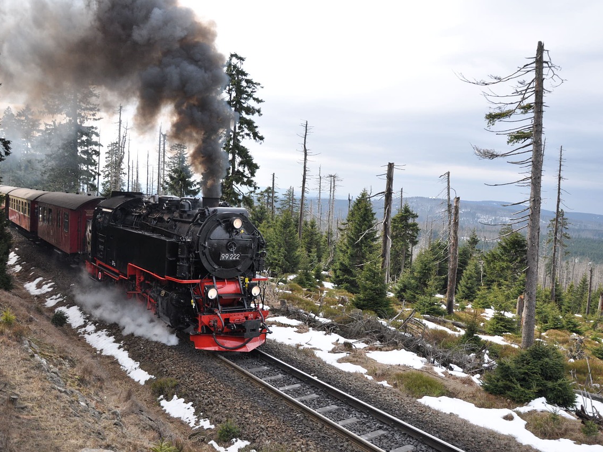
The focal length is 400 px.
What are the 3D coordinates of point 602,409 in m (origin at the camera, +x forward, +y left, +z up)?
(8.36, -6.37, -3.88)

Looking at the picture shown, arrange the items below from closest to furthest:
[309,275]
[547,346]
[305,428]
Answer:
[305,428] → [547,346] → [309,275]

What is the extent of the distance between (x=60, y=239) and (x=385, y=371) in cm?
1567

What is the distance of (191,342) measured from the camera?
10283 mm

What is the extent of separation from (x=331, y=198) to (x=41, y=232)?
37.8m

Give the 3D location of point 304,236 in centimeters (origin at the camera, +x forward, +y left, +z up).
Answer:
(3428, -29, -93)

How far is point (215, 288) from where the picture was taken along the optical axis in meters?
9.48

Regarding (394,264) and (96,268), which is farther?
(394,264)

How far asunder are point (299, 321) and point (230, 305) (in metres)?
3.65

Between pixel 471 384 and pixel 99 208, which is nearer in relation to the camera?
pixel 471 384

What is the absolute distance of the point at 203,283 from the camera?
31.8 ft

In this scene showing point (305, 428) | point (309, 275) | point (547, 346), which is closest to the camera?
point (305, 428)

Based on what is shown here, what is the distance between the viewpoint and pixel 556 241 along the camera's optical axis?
3180 centimetres

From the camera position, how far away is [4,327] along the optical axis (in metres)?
8.37

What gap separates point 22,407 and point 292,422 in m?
3.82

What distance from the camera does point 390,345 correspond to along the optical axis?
11492 mm

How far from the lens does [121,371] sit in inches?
377

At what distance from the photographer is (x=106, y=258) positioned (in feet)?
45.0

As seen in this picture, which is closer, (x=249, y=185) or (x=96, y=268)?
(x=96, y=268)

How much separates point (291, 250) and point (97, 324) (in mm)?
14463

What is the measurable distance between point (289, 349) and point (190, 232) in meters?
3.83

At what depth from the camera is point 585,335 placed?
76.1ft

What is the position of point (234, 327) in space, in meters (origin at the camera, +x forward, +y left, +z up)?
(9.37, 1.54, -2.35)
